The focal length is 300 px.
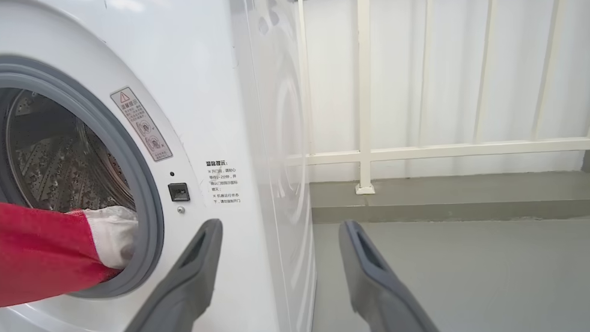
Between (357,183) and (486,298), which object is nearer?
(486,298)

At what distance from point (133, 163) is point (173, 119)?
8.3 cm

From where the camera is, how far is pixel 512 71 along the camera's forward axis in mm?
1094

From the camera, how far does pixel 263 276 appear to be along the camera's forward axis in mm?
314

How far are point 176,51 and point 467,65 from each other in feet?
3.635

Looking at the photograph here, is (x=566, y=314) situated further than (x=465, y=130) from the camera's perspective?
No

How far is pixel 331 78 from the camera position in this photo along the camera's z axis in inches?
44.95

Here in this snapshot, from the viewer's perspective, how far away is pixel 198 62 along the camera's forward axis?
0.262m

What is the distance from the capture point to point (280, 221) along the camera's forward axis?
37.3 centimetres

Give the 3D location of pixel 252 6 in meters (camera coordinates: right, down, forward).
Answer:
(-0.039, -0.143, 0.288)

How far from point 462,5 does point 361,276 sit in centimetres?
122.8

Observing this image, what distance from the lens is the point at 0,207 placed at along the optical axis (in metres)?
0.271

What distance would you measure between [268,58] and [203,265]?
1.019ft

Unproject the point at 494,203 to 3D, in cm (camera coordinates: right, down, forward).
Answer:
(68.2, 13.1, 105.8)

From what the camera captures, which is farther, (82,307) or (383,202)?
(383,202)

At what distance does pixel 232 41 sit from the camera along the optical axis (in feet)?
0.841

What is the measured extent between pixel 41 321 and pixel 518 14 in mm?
1467

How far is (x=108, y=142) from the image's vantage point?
0.312 meters

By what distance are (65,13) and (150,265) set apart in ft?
0.914

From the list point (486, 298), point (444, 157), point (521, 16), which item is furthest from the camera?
point (444, 157)

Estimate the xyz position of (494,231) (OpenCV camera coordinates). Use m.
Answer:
(0.663, 0.219, 1.016)

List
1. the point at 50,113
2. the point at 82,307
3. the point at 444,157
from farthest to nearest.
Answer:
1. the point at 444,157
2. the point at 50,113
3. the point at 82,307

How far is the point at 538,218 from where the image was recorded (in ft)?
3.460
